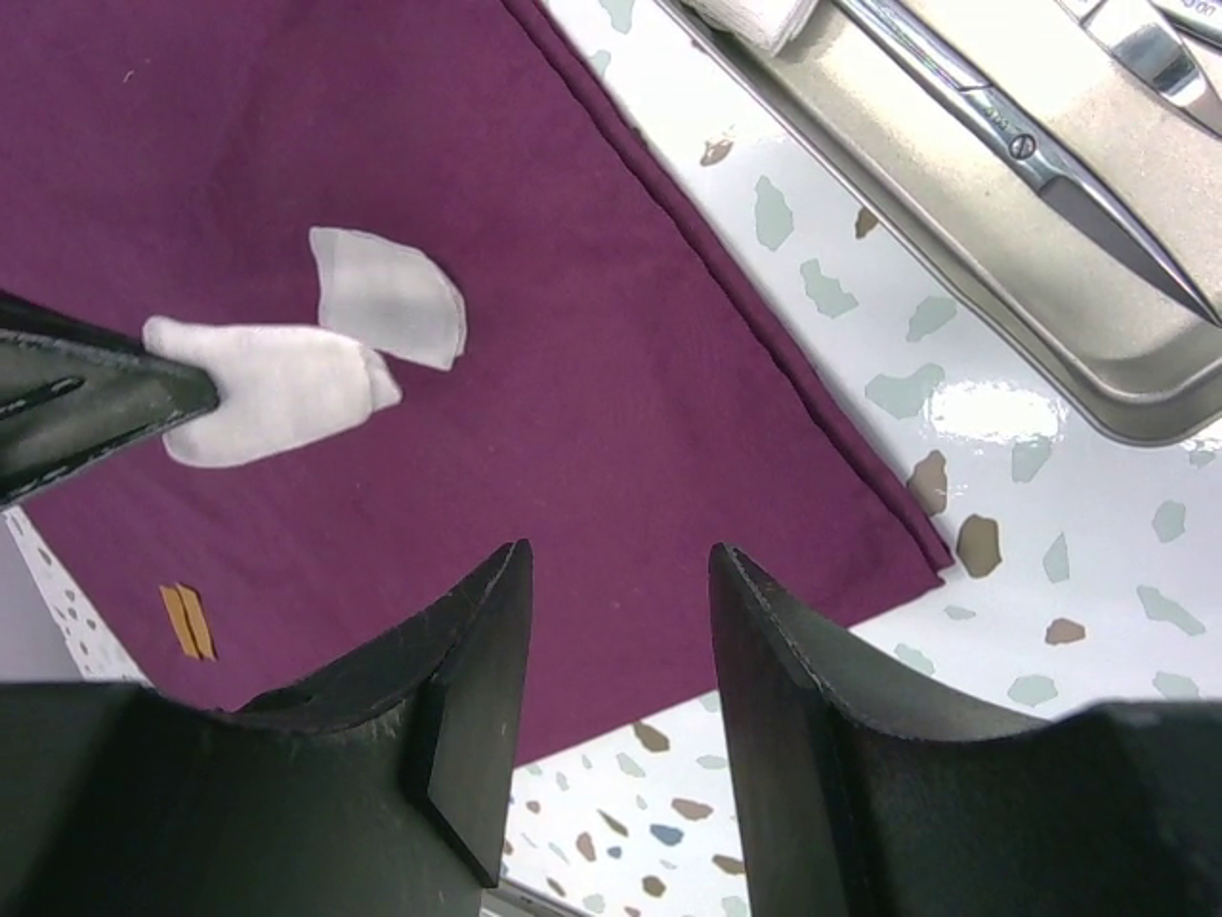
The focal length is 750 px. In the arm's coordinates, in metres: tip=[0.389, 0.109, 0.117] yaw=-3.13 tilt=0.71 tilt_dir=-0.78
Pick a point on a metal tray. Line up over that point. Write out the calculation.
Metal tray: pixel (1127, 354)
Spot straight below the gripper: (791, 420)
Error right in the picture ≈ 0.081 m
Error up in the picture ≈ 0.030 m
Picture right, in the arm's axes = (cos(yaw), sin(yaw)) = (cos(-3.13), sin(-3.13)) = (-1.000, -0.012)
Picture up, in the arm's axes = (-sin(yaw), cos(yaw)) = (0.012, -1.000)
Move = error right × picture right + error up × picture up = 0.081 × (-1.000, -0.012) + 0.030 × (0.012, -1.000) = (-0.081, -0.031) m
Target = tip + move = (0.389, 0.109) + (-0.081, -0.031) = (0.308, 0.078) m
Distance to move = √((-0.081)² + (-0.031)²) = 0.087 m
Already lined up (within 0.02 m)? 0.087 ≥ 0.02, so no
